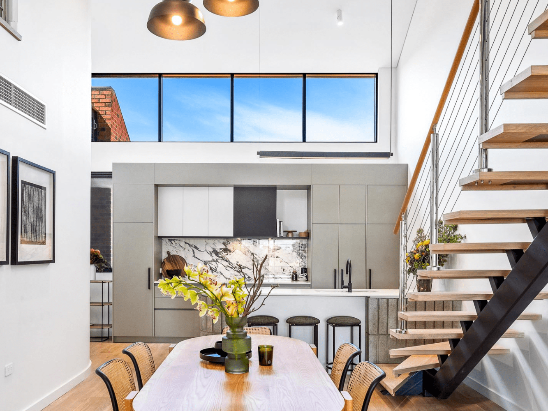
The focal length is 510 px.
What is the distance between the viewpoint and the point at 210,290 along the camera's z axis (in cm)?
265

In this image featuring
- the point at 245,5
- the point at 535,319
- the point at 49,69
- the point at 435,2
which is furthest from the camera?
the point at 435,2

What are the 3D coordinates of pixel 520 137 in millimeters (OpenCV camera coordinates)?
(1225, -336, 2499)

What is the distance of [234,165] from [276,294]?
2118 mm

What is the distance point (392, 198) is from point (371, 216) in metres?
0.38

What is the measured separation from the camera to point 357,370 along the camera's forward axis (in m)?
2.71

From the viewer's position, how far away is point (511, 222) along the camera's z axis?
3.01m

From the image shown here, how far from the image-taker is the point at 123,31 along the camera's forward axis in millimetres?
6501

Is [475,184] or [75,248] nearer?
[475,184]

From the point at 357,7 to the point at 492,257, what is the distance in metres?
3.38

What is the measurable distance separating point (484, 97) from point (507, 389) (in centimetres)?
259

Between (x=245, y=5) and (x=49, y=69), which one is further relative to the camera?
(x=49, y=69)

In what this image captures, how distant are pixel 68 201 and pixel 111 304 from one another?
285 centimetres

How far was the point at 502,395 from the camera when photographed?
411cm

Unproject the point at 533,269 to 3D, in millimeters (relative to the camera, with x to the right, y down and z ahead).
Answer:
(1443, 355, 2794)

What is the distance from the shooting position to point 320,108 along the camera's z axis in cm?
752

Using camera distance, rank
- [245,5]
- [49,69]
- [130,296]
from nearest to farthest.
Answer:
[245,5] < [49,69] < [130,296]

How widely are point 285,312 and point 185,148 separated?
308 cm

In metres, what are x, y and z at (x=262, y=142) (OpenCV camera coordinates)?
(-0.17, -0.93, 7.45)

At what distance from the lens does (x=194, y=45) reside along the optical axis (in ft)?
22.7

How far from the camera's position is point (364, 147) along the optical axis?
24.2 ft

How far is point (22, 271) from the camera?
3.76 meters

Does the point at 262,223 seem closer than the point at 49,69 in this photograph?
No
